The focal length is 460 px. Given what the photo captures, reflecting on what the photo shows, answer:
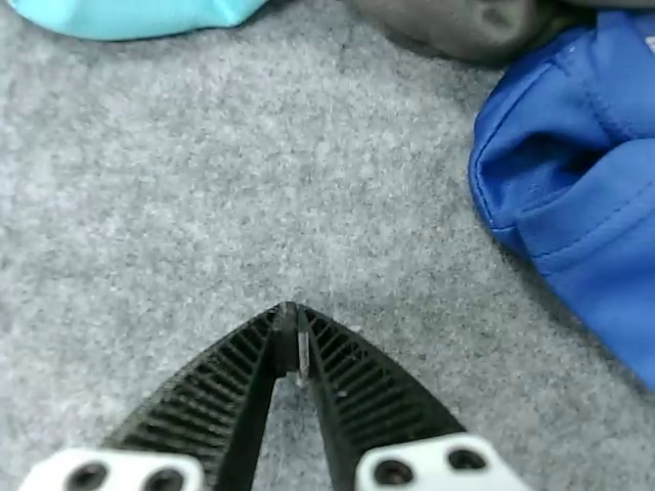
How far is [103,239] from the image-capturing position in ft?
0.45

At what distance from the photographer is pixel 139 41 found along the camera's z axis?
0.14 meters

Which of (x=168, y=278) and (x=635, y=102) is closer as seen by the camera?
(x=635, y=102)

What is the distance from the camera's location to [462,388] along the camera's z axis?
5.41 inches

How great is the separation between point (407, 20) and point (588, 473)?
0.465 feet

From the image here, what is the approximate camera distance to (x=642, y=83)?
0.11 meters

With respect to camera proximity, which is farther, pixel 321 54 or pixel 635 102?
pixel 321 54

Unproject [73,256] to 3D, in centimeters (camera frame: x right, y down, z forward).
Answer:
(-7.0, 0.5, 13.6)

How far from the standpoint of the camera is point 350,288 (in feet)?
0.45

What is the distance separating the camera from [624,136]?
4.38 inches

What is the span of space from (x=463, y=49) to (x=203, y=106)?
0.253 feet

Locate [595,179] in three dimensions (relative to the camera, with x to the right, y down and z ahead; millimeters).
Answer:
(65, -14, 109)

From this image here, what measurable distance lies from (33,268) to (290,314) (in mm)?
77

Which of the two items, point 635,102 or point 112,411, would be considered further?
point 112,411

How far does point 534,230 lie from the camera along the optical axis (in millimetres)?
118

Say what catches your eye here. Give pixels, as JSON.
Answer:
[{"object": "blue shirt", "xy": [573, 183]}]

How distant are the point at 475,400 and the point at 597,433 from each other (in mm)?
38

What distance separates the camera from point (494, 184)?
12.9 cm
